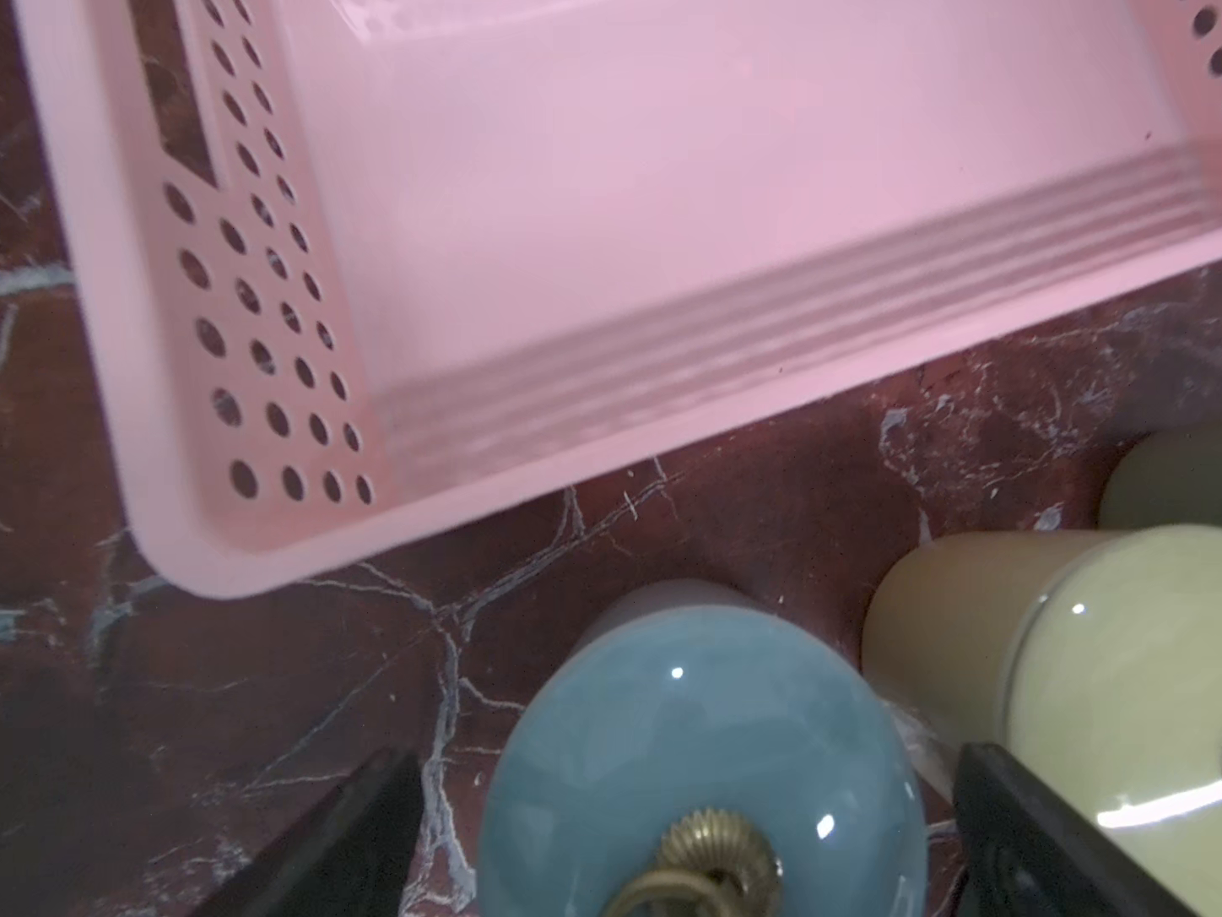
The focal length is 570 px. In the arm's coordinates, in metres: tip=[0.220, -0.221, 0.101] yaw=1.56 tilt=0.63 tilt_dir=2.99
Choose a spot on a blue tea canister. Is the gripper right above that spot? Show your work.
Blue tea canister: pixel (702, 761)
Going straight down, the gripper lands at: (687, 769)
Gap right in the image ≈ 0.000 m
Gap up in the image ≈ 0.007 m
Image right, in the arm's axes = (cos(yaw), sin(yaw)) = (cos(1.56), sin(1.56)) = (0.011, 1.000)
Image up, in the arm's axes = (-sin(yaw), cos(yaw)) = (-1.000, 0.011)
Move = gap right · image right + gap up · image up = 0.000 · (0.011, 1.000) + 0.007 · (-1.000, 0.011) = (-0.007, 0.000) m
Goal = tip + move = (0.220, -0.221) + (-0.007, 0.000) = (0.213, -0.221) m
Distance to move = √((-0.007)² + 0.000²) = 0.007 m
Lined up (within 0.02 m)? 0.007 < 0.02, so yes
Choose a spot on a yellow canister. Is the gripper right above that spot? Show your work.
Yellow canister: pixel (1149, 672)
Going straight down, the gripper lands at: (687, 769)
Gap right in the image ≈ 0.085 m
Gap up in the image ≈ 0.013 m
Image right, in the arm's axes = (cos(yaw), sin(yaw)) = (cos(1.56), sin(1.56)) = (0.011, 1.000)
Image up, in the arm's axes = (-sin(yaw), cos(yaw)) = (-1.000, 0.011)
Move = gap right · image right + gap up · image up = 0.085 · (0.011, 1.000) + 0.013 · (-1.000, 0.011) = (-0.012, 0.085) m
Goal = tip + move = (0.220, -0.221) + (-0.012, 0.085) = (0.208, -0.136) m
Distance to move = √((-0.012)² + 0.085²) = 0.086 m
Lined up (within 0.02 m)? 0.086 ≥ 0.02, so no
